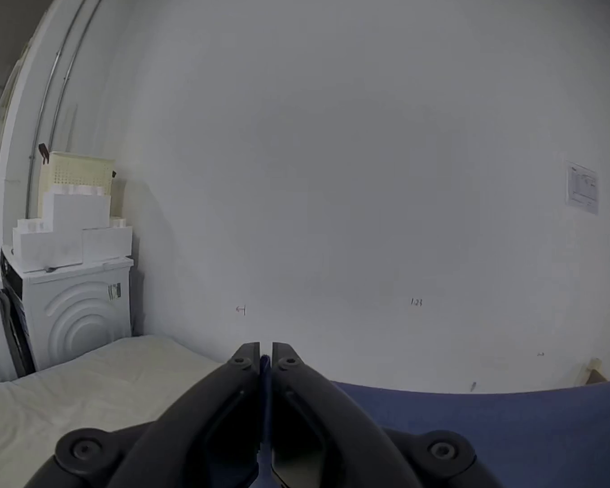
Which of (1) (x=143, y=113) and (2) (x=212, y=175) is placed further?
(1) (x=143, y=113)

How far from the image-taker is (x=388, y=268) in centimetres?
81.9

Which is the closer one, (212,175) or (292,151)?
(292,151)

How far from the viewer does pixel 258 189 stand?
93.1 cm

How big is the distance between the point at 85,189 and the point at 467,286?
1.51 meters

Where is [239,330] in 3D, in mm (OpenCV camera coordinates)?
(-263, 365, 998)

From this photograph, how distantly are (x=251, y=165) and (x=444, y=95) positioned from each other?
2.510 feet

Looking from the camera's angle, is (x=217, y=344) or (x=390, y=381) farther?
(x=217, y=344)

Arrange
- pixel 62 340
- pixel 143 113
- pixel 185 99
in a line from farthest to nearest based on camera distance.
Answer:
pixel 143 113 → pixel 185 99 → pixel 62 340

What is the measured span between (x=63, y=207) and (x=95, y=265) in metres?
0.30

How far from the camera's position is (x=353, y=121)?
809 millimetres

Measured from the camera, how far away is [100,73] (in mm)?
1146

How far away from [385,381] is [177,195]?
1177 mm

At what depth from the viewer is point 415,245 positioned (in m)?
0.79

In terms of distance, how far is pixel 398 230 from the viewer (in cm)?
80.2

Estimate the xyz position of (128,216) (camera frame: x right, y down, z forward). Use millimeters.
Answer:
(-976, -152, 1179)

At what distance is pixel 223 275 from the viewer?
1.01 metres

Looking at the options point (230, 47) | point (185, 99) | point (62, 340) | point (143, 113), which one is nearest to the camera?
point (62, 340)

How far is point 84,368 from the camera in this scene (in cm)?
62.0

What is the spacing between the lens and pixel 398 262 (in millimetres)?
809

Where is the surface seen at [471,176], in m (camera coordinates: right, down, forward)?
(0.555, -0.211, 0.716)

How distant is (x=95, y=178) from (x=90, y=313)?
65.9 centimetres

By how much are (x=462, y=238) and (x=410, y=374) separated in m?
0.50
